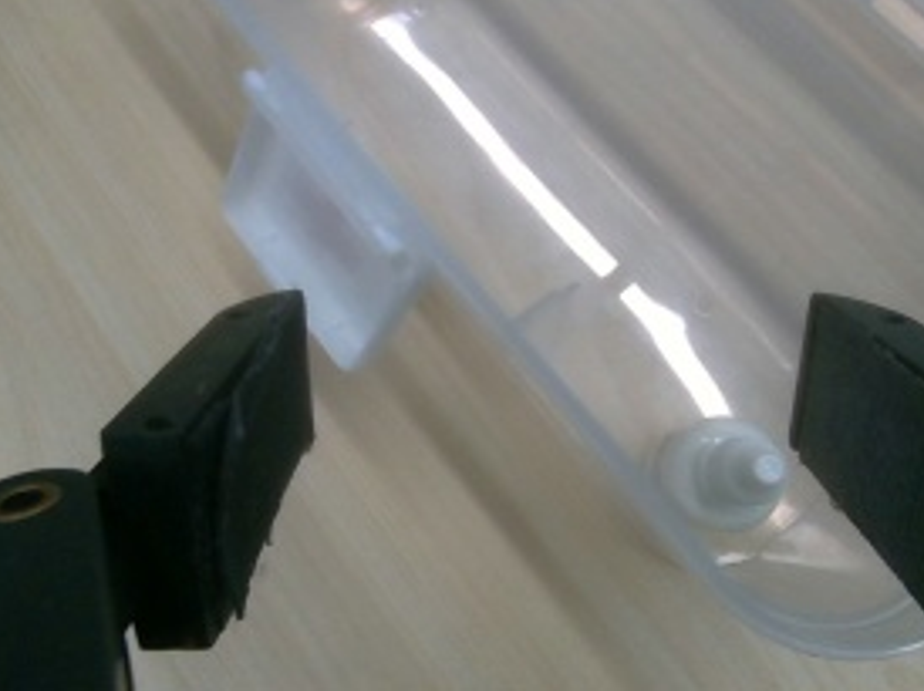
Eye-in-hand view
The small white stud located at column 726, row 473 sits 24.7 cm from the camera.
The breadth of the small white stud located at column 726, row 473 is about 4.0 cm.
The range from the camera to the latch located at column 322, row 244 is 20.8 cm.
